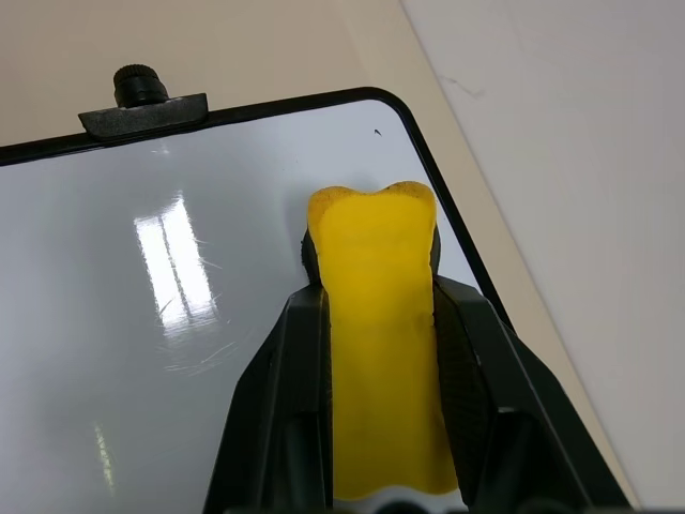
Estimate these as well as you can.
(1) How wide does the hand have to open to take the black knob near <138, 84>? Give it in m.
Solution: 0.01 metres
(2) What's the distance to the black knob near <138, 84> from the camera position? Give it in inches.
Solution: 4 inches
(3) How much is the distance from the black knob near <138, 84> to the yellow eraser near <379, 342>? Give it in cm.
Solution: 8 centimetres
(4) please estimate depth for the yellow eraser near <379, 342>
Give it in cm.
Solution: 9 centimetres
